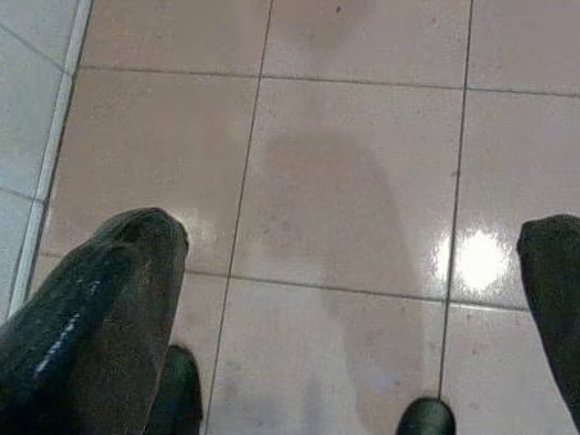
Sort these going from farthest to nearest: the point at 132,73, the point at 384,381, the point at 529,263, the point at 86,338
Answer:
the point at 132,73 → the point at 384,381 → the point at 529,263 → the point at 86,338

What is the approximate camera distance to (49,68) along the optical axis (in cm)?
74.9

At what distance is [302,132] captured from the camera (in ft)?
2.358

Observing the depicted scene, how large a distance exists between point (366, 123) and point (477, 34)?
0.197 m

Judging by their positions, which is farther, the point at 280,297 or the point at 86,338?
the point at 280,297

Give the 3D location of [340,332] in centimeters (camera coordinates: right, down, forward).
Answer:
(6.5, 14.6, 65.6)

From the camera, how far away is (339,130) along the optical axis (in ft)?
2.321

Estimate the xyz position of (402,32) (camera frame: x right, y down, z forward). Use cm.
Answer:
(15.7, -25.8, 71.5)

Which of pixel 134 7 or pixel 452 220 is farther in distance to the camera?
pixel 134 7

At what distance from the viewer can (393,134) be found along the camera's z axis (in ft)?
2.261

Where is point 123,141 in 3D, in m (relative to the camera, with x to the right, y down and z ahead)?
(-0.239, -0.110, 0.780)

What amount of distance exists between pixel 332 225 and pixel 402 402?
23.8cm

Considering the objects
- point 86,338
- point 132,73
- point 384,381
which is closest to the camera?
point 86,338

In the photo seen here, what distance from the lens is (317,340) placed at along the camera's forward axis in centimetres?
66.1

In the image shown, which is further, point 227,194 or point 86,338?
point 227,194

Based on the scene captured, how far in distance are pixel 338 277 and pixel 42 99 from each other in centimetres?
47.7

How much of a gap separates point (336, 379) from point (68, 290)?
24.19 inches

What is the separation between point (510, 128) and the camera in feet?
2.156

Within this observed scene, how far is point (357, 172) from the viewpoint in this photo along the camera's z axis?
68.9 centimetres

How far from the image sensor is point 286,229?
27.40 inches

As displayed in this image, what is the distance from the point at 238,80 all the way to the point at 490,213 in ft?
1.306

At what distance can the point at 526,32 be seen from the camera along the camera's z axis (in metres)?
0.676

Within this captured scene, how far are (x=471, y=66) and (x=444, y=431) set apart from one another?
0.472 metres
